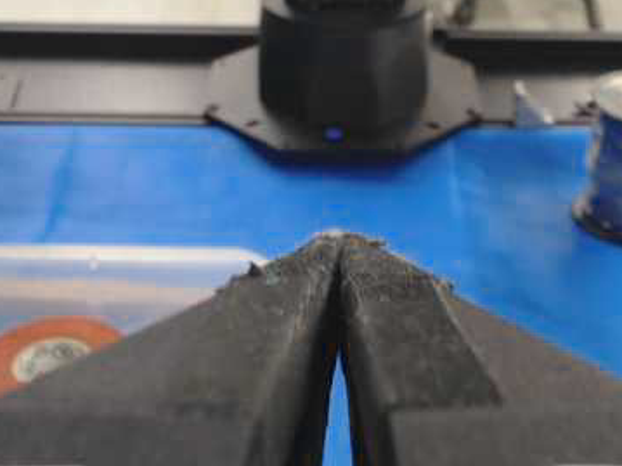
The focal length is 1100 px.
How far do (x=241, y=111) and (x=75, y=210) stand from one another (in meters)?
0.155

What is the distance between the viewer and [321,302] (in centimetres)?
13.6

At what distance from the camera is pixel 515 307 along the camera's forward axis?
62.2 cm

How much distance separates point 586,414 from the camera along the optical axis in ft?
0.289

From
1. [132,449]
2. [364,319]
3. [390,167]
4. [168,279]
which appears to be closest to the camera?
[132,449]

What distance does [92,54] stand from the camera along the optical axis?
36.33 inches

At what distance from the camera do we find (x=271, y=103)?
797mm

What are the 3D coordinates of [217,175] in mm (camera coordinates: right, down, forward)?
(-63, -39, 750)

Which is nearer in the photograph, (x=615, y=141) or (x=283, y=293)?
(x=283, y=293)

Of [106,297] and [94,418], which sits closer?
[94,418]

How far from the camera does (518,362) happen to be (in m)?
0.104

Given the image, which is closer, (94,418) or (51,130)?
(94,418)

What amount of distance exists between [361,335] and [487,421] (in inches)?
1.38

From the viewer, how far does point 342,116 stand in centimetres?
76.7

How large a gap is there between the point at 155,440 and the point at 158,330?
0.089 feet

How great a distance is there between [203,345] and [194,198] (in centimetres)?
61.9

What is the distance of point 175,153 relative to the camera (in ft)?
2.551

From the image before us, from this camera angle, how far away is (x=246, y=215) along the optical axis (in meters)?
0.706

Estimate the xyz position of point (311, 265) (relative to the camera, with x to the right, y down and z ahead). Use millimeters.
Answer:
(0, 4, 145)

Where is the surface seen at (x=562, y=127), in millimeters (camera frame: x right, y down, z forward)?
(188, -79, 820)

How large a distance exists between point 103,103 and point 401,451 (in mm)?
791

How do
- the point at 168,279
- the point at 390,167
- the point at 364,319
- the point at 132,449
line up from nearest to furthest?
the point at 132,449 < the point at 364,319 < the point at 168,279 < the point at 390,167

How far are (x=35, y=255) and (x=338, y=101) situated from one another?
0.281 m
